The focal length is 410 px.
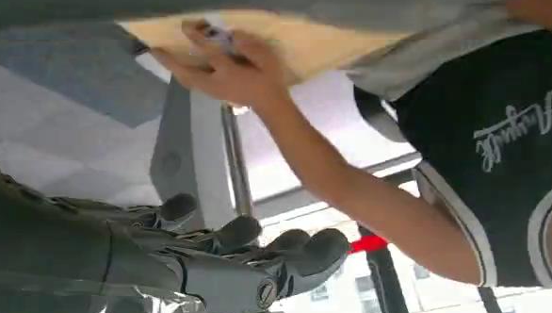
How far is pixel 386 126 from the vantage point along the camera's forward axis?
3.258 feet

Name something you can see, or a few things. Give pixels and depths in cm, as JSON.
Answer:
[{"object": "small pale card", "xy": [217, 37], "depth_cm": 48.3}]

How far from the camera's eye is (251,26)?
48.6 centimetres

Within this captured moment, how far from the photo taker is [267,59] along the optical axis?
51.1cm

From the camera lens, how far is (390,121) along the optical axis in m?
0.978

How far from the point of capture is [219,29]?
47.5 cm

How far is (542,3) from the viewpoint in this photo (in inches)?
20.96
